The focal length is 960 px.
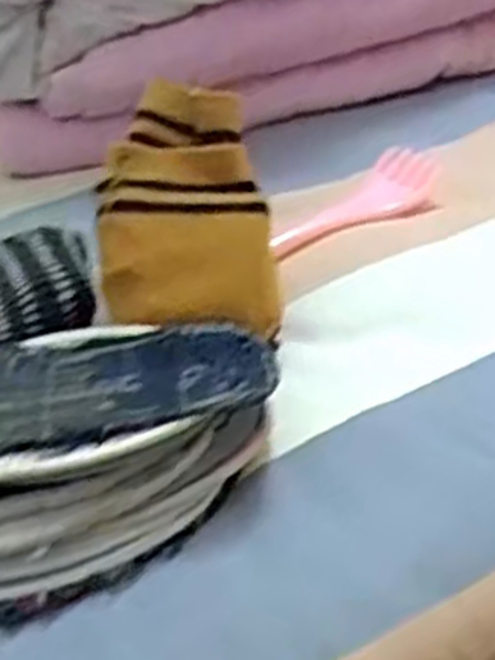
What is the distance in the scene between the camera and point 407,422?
0.40 metres

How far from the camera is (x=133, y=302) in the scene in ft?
1.34

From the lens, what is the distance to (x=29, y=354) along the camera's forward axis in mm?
398

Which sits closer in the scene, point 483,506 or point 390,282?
point 483,506

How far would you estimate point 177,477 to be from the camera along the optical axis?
14.57 inches

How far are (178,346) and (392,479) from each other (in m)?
0.10

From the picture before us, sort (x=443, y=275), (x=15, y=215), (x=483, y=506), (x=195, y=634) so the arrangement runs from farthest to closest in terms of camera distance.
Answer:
(x=15, y=215) → (x=443, y=275) → (x=483, y=506) → (x=195, y=634)

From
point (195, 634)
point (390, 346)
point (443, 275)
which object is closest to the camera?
point (195, 634)

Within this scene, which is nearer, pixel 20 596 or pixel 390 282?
pixel 20 596

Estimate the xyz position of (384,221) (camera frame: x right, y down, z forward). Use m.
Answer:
(0.075, -0.059, 0.522)

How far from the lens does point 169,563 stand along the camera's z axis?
0.36 metres

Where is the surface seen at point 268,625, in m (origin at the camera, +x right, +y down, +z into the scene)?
(0.008, 0.100, 0.338)

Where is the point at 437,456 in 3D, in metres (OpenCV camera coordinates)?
(0.077, 0.051, 0.391)

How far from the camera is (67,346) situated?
40.1 centimetres

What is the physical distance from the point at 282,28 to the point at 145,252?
0.24 m

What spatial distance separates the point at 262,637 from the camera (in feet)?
1.10

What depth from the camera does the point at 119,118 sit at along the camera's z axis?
1.900 feet

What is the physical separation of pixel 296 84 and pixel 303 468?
0.30 meters

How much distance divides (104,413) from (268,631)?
0.315ft

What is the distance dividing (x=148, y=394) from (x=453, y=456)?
126mm

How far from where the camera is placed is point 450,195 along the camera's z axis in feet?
1.75

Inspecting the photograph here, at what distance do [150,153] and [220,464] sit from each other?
147 millimetres

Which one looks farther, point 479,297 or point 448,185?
point 448,185
